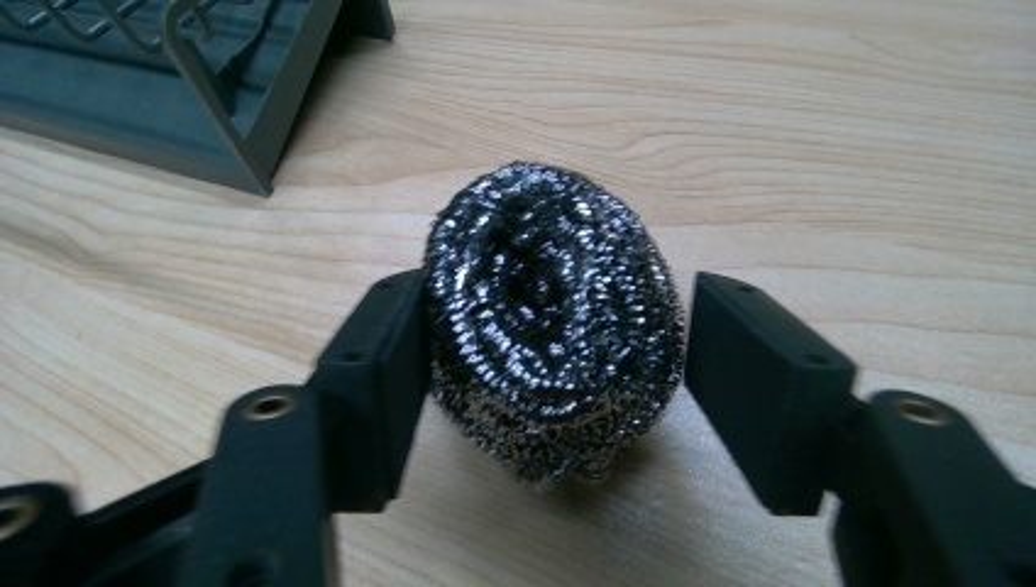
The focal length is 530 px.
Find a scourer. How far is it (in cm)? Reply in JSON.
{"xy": [555, 311], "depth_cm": 8.8}
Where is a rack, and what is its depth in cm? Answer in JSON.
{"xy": [162, 81], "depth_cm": 18.4}
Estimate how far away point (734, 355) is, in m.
0.082
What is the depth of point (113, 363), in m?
0.151
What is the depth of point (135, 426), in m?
0.140
